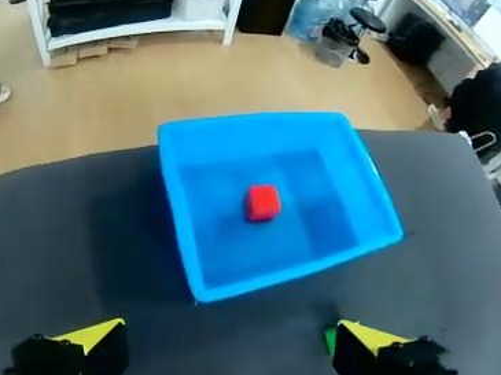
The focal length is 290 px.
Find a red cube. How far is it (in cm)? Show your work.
Pixel: (261, 199)
Endpoints: (260, 186), (264, 220)
Size in the image = √((264 − 260)² + (220 − 186)²) = 34 px
Real size ≈ 3.5 cm
Depth = focal length × real size ÷ size in the image = 290 × 3.5 ÷ 34 = 29.9 cm
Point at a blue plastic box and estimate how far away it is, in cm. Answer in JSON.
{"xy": [336, 219], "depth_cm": 34.0}
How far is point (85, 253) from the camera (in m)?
0.269
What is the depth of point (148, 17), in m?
1.263
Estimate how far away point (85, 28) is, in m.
1.154
